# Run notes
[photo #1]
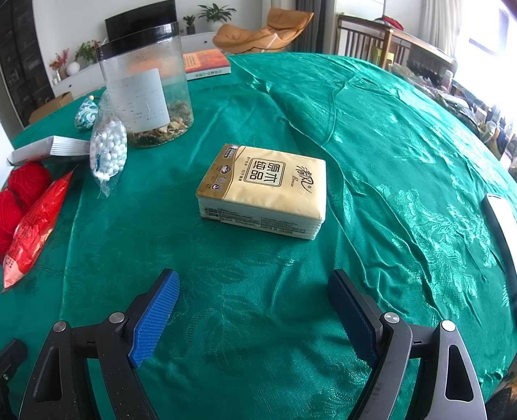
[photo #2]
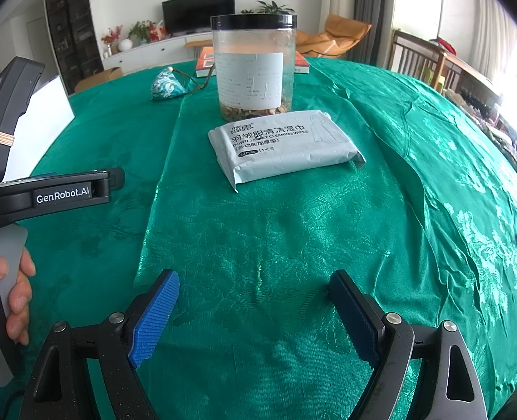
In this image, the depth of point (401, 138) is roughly 0.214 m.
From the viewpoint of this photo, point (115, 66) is 1.954 m away.
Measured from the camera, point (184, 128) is 0.218 m away.
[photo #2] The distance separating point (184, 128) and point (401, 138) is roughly 0.251 m.
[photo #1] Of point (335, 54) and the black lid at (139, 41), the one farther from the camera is point (335, 54).
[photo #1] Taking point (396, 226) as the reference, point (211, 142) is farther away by 0.061 m.
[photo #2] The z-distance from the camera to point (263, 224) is 0.141 m.
